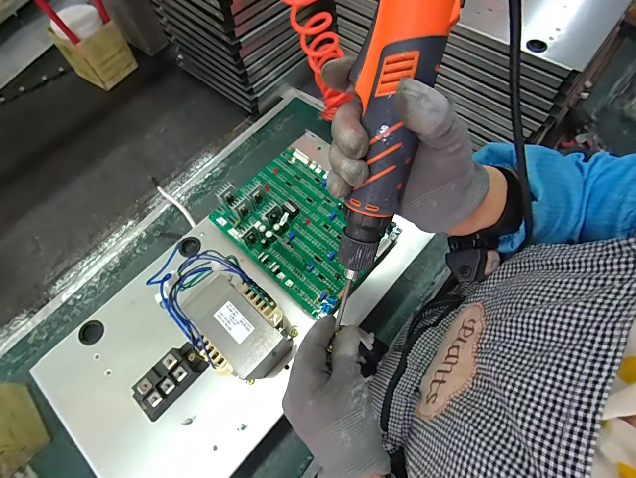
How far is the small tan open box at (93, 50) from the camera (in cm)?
72.3
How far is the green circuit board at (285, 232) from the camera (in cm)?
41.6
